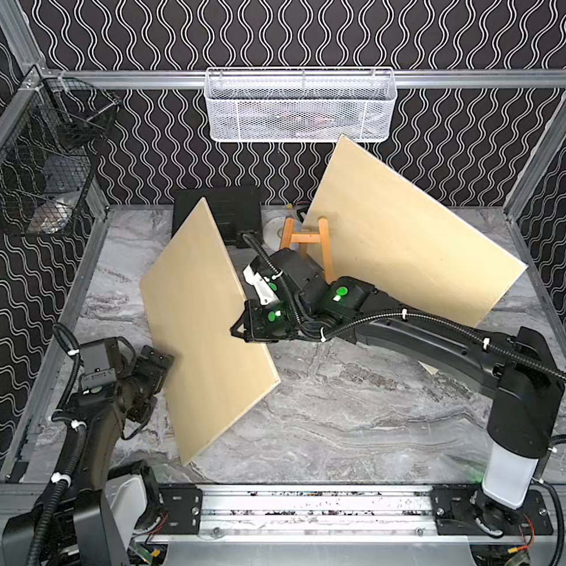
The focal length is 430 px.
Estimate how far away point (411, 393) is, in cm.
90.0
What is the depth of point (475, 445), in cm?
83.4
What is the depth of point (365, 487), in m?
0.792
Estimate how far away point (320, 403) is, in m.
0.884
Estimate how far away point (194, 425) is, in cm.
82.3
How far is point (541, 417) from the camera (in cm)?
46.6
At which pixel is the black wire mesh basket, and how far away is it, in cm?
(43, 172), 92.8 cm
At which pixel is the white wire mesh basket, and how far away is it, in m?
(276, 103), 0.612 m
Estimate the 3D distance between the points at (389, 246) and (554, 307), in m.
0.523
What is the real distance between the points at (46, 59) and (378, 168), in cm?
74.6
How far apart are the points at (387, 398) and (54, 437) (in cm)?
66.7
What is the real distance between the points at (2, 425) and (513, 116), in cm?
131.0
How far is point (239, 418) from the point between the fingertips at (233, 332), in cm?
14.6
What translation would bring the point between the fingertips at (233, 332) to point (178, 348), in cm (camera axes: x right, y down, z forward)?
-12.8, 5.6, 12.1
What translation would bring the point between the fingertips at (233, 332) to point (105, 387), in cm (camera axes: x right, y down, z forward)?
-17.3, 5.8, -13.5
